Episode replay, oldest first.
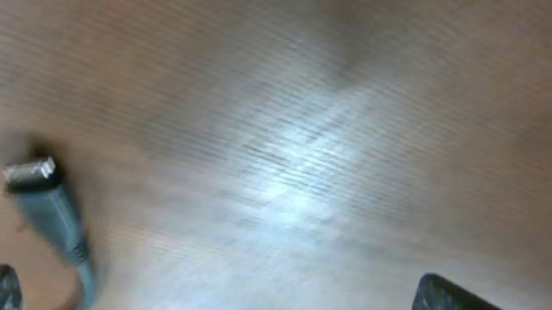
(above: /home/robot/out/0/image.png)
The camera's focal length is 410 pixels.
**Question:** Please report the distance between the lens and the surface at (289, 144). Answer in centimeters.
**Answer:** 11.5cm

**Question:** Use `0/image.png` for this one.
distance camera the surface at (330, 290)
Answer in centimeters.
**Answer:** 17.8cm

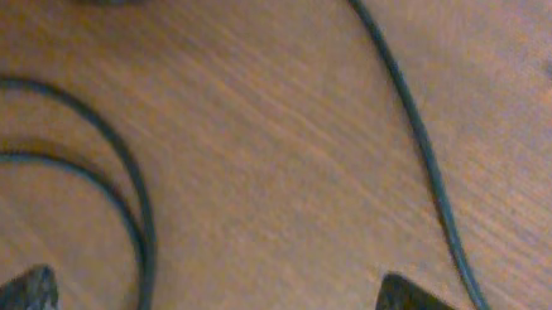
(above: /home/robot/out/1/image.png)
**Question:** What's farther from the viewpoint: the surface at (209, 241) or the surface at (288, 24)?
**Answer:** the surface at (288, 24)

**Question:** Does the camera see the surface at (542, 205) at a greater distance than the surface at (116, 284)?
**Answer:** yep

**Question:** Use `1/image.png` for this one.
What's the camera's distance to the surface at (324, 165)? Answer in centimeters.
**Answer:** 22.4cm

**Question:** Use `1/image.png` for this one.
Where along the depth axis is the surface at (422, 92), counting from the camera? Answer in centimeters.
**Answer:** 24.5cm

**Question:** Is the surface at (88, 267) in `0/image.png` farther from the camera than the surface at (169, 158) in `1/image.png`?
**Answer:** nope

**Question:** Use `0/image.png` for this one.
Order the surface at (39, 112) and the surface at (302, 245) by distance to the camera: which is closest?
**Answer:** the surface at (39, 112)

